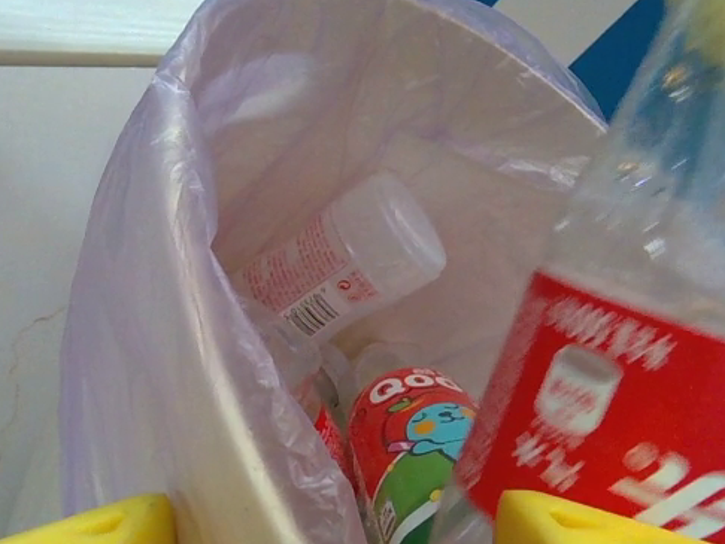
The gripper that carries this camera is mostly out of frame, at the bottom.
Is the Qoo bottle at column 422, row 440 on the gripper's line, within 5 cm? No
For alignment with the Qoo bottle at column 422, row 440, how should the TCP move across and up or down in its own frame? In the tool frame, pointing the fingers straight at the Qoo bottle at column 422, row 440 calls for a shift of 1.3 in right and 2.5 in down.
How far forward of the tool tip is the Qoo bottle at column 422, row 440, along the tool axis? Along the tool axis, the Qoo bottle at column 422, row 440 sits beyond the tool tip by 4.0 in.
